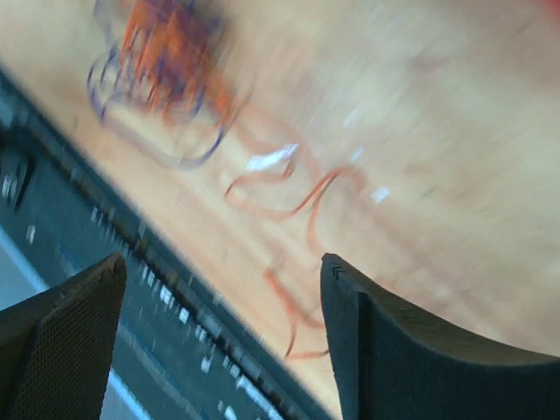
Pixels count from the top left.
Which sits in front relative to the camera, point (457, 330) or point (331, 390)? point (457, 330)
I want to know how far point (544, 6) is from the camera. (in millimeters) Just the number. 201
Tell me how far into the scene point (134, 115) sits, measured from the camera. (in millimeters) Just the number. 327
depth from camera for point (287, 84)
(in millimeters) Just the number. 265
